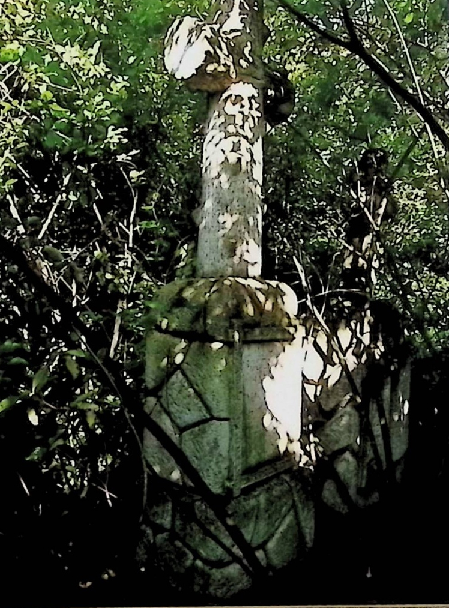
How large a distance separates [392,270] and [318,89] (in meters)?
0.49

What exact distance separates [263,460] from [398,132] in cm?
87

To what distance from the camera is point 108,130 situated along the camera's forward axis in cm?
138

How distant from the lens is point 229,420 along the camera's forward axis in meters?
1.33

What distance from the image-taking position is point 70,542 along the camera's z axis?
1.31 m

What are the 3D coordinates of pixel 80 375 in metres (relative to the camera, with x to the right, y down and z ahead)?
(-0.31, 0.15, 1.35)

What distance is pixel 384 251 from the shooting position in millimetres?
1620

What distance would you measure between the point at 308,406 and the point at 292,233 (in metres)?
0.42

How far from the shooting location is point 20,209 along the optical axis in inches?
52.9

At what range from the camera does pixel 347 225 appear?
63.6 inches

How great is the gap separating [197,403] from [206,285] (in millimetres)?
251

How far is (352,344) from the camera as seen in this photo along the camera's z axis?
1671mm

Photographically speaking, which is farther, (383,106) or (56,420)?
(383,106)

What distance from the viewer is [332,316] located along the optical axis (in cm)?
166

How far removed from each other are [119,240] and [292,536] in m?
0.76

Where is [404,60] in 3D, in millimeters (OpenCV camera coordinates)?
(447, -606, 1582)

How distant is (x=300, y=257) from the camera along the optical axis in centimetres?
154

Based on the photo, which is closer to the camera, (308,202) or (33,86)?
(33,86)

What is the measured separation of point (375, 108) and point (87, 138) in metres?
0.72

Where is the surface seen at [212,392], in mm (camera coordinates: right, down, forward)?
(-26, 184, 1328)

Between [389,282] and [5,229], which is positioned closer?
[5,229]
